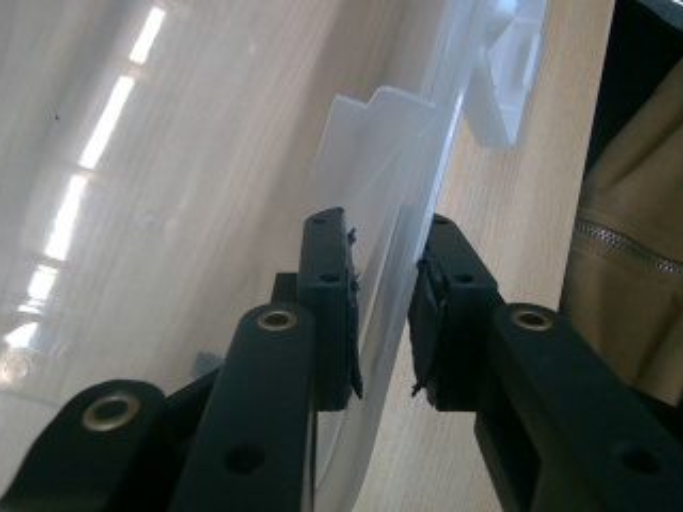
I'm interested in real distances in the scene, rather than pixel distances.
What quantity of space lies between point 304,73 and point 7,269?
136mm

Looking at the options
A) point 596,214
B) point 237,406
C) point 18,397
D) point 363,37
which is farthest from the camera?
point 596,214

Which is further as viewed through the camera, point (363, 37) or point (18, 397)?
point (363, 37)

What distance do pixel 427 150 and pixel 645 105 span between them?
0.929 ft

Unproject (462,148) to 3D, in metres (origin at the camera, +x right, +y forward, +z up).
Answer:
(0.053, 0.204, 0.047)

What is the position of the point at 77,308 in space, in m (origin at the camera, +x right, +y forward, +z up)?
(-0.094, 0.165, -0.019)

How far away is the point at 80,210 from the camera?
17.0 cm

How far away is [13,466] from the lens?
6.02 inches

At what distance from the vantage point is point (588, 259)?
254mm

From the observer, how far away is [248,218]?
0.181 m

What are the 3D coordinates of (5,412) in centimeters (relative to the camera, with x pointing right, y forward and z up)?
(-11.4, 15.5, -5.3)

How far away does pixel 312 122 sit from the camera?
19.3cm

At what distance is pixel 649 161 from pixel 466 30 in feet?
0.721

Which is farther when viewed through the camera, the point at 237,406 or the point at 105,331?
the point at 105,331

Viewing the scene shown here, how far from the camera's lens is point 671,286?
0.238m

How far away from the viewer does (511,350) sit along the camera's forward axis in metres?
0.056

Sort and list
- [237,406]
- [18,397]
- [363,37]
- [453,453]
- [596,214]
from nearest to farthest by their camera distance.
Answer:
1. [237,406]
2. [18,397]
3. [453,453]
4. [363,37]
5. [596,214]

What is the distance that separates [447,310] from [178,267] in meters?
0.131

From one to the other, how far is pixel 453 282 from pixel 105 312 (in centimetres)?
14.3

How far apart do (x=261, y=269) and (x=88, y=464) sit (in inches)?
5.27

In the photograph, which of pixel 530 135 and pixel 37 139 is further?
pixel 530 135

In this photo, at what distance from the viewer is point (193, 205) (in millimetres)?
178

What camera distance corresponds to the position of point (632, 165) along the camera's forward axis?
26.5cm
